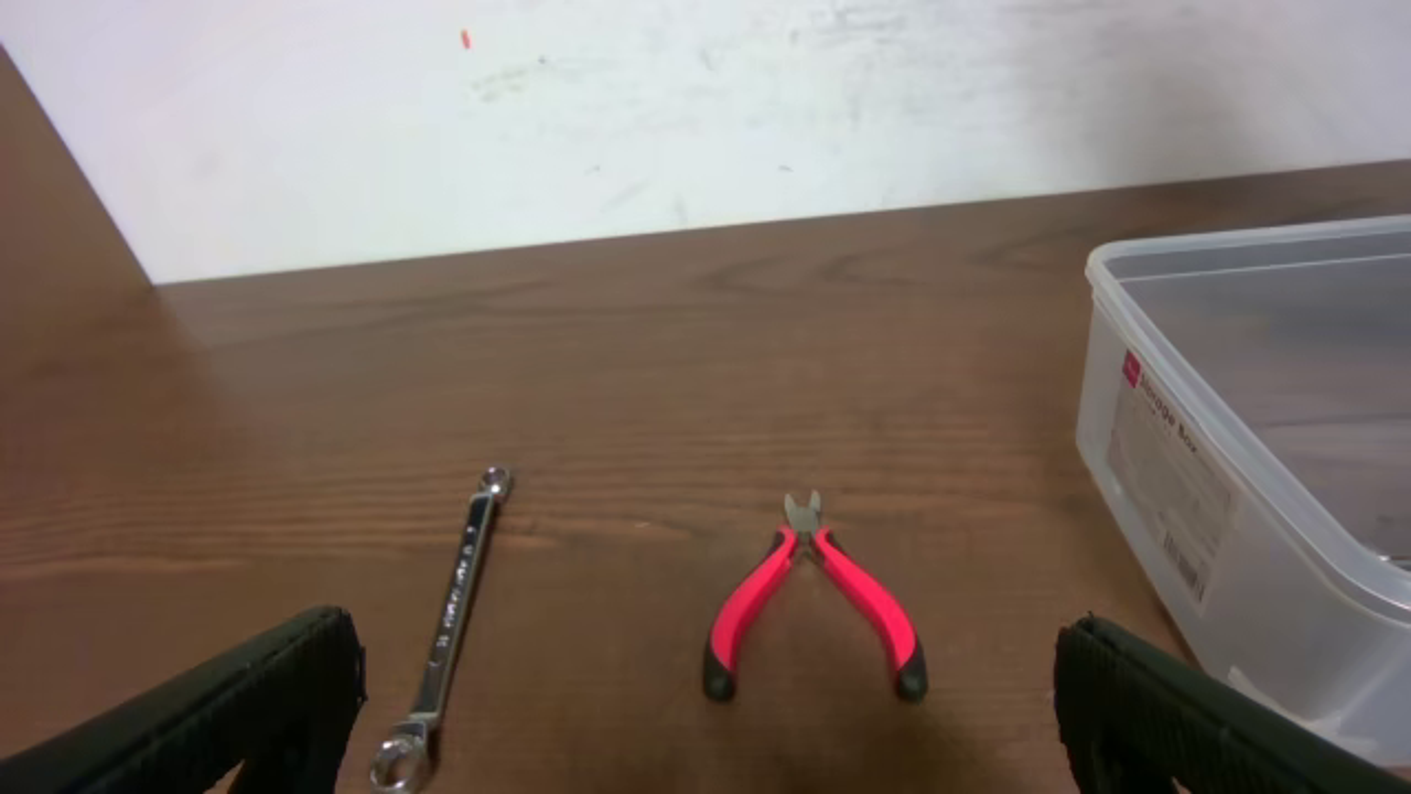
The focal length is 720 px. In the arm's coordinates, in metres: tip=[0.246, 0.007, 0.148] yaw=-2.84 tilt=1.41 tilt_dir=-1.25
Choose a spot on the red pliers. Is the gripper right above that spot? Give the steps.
Red pliers: at (801, 532)
Where the gripper would land: below the image
Offset right in the image: about 0.023 m
Offset up in the image: about 0.161 m
Image right, in the arm's axes = (cos(yaw), sin(yaw)) = (cos(-2.84), sin(-2.84)) = (-0.955, -0.297)
Image up, in the arm's axes = (-sin(yaw), cos(yaw)) = (0.297, -0.955)
Move = offset right * image right + offset up * image up = 0.023 * (-0.955, -0.297) + 0.161 * (0.297, -0.955) = (0.026, -0.161) m
Goal = tip + move = (0.246, 0.007) + (0.026, -0.161) = (0.272, -0.154) m
Length of the move = sqrt(0.026^2 + (-0.161)^2) = 0.163 m
Lined up (within 0.02 m)? 0.163 >= 0.02, so no
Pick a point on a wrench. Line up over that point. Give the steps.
Wrench: at (404, 759)
Where the gripper would land: below the image
Offset right in the image: about -0.125 m
Offset up in the image: about 0.071 m
Image right, in the arm's axes = (cos(yaw), sin(yaw)) = (cos(-2.84), sin(-2.84)) = (-0.955, -0.297)
Image up, in the arm's axes = (-sin(yaw), cos(yaw)) = (0.297, -0.955)
Move = offset right * image right + offset up * image up = -0.125 * (-0.955, -0.297) + 0.071 * (0.297, -0.955) = (0.140, -0.031) m
Goal = tip + move = (0.246, 0.007) + (0.140, -0.031) = (0.386, -0.024) m
Length of the move = sqrt(0.140^2 + (-0.031)^2) = 0.143 m
Already lined up (within 0.02 m)? 0.143 >= 0.02, so no
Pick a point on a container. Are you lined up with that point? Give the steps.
Container: at (1246, 376)
Where the gripper would land: below the image
Offset right in the image: about 0.239 m
Offset up in the image: about 0.224 m
Image right, in the arm's axes = (cos(yaw), sin(yaw)) = (cos(-2.84), sin(-2.84)) = (-0.955, -0.297)
Image up, in the arm's axes = (-sin(yaw), cos(yaw)) = (0.297, -0.955)
Move = offset right * image right + offset up * image up = 0.239 * (-0.955, -0.297) + 0.224 * (0.297, -0.955) = (-0.162, -0.285) m
Goal = tip + move = (0.246, 0.007) + (-0.162, -0.285) = (0.084, -0.278) m
Length of the move = sqrt((-0.162)^2 + (-0.285)^2) = 0.328 m
Lined up (within 0.02 m)? 0.328 >= 0.02, so no
